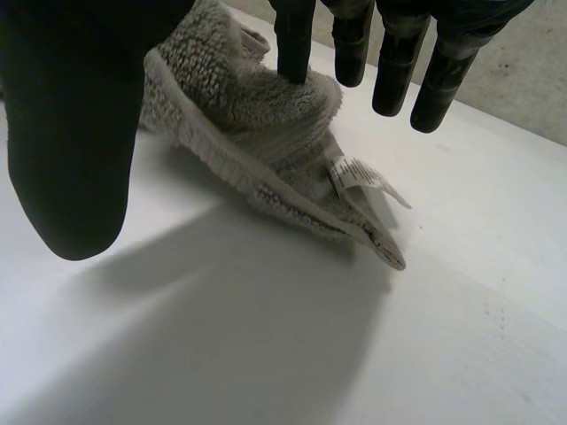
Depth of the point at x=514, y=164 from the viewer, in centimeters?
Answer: about 46.0 centimeters
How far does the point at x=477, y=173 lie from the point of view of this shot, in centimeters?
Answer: about 42.2 centimeters
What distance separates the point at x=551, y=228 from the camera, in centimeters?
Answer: about 36.8 centimeters
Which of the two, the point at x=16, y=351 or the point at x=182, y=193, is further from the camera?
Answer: the point at x=182, y=193
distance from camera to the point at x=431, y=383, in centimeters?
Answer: about 22.1 centimeters
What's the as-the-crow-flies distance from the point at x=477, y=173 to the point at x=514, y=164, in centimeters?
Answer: about 8.3 centimeters
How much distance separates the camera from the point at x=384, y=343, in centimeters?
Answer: about 23.5 centimeters
